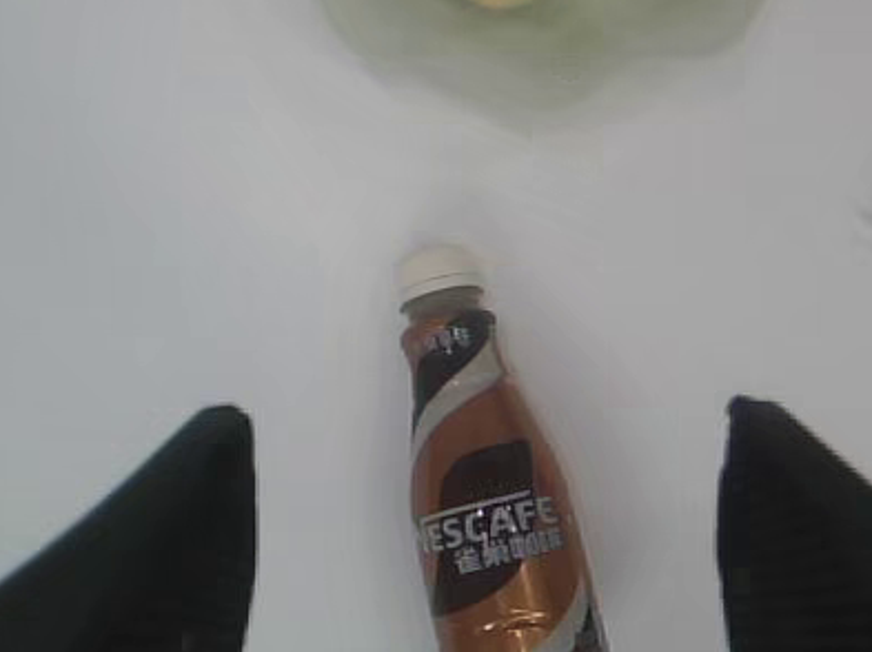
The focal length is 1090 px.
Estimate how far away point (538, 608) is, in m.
0.364
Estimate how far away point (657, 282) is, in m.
0.441
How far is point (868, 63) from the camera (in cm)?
45.5
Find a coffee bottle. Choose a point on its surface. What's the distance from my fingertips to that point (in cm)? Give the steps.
Where the fingertips would meet: pixel (487, 481), depth ~ 12.0 cm
Coffee bottle: pixel (502, 540), depth ~ 37.0 cm
Forward = object depth - fingertip depth = 37.0 - 12.0 = 25.0 cm
Right of the fingertips ~ 1.0 cm
Down from the fingertips ~ 8.5 cm
Straight-line distance = sqrt(forward**2 + right**2 + down**2) = sqrt(25.0**2 + 1.0**2 + 8.5**2) = 26.4 cm
